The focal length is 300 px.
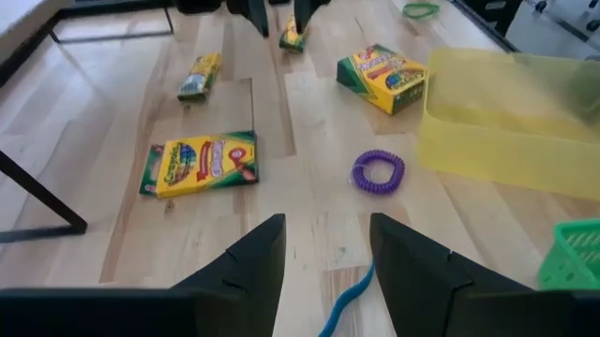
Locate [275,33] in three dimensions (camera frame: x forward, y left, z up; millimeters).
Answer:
(503, 46, 230)

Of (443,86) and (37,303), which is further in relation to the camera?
(443,86)

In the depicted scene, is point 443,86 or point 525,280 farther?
point 443,86

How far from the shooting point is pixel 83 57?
484mm

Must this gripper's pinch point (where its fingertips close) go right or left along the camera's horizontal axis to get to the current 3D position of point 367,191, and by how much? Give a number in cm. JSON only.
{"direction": "right", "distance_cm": 5.2}

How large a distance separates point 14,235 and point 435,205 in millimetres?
384

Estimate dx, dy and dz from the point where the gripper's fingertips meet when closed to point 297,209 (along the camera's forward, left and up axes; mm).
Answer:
(169, 15, -16)

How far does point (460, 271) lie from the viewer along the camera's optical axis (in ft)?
0.214

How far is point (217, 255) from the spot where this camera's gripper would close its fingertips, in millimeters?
173

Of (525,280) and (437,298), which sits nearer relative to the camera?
(437,298)

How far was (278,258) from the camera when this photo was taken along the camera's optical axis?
0.087 meters

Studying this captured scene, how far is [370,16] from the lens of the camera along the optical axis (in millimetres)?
527

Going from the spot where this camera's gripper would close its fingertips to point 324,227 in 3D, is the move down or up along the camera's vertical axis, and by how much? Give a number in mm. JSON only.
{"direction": "down", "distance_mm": 30}

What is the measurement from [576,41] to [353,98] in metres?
2.706

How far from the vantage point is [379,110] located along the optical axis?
1.187 ft

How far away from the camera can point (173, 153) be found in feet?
1.045

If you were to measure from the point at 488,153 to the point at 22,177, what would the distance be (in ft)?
1.188

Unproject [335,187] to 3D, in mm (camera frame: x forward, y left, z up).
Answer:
(293, -31, -16)

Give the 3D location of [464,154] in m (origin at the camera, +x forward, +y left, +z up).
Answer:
(0.268, -0.144, 0.015)

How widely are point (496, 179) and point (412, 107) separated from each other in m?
0.127

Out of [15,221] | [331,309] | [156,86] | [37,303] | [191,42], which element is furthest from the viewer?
[191,42]

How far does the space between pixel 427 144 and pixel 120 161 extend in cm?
31.8

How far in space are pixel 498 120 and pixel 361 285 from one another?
0.255 m

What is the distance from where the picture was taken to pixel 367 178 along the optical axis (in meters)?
0.296

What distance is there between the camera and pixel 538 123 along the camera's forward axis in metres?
0.334

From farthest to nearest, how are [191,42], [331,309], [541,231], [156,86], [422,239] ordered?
[191,42]
[156,86]
[541,231]
[331,309]
[422,239]

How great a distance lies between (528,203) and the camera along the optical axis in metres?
0.270
